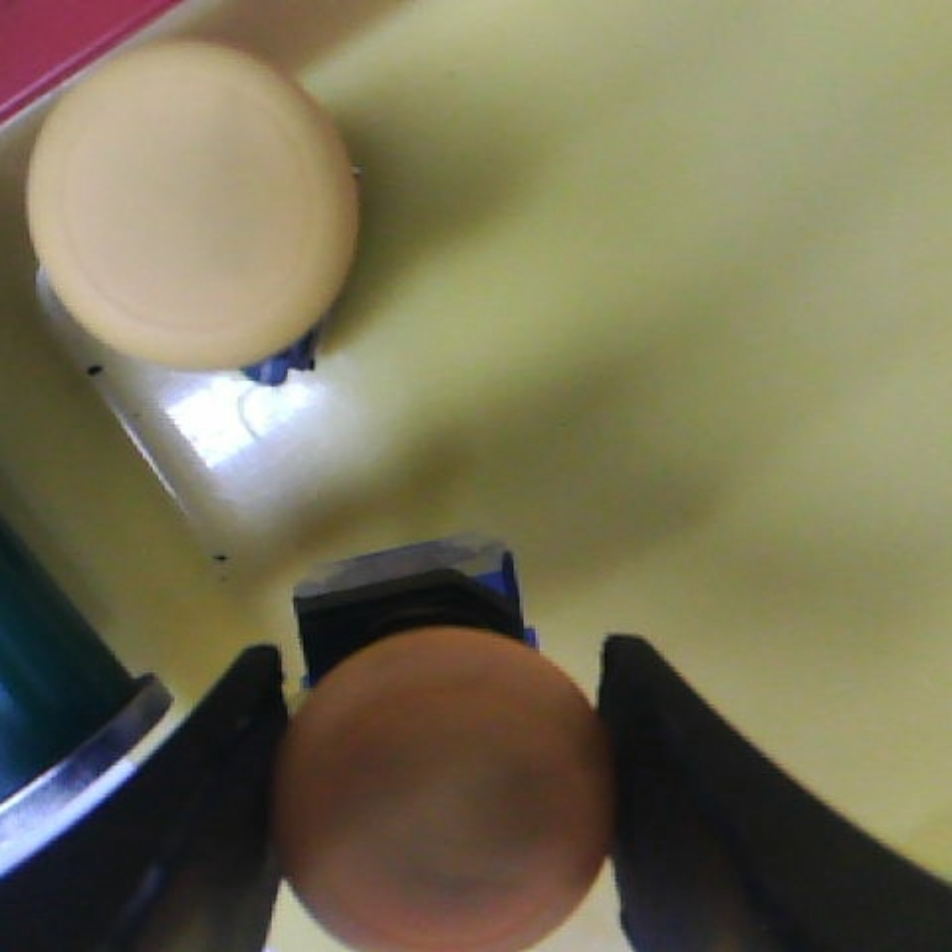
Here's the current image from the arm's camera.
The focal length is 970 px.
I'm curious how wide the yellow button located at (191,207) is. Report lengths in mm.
Probably around 39 mm.
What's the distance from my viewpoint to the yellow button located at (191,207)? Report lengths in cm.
Depth: 11.8 cm.
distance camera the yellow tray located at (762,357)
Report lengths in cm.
Roughly 20.3 cm.
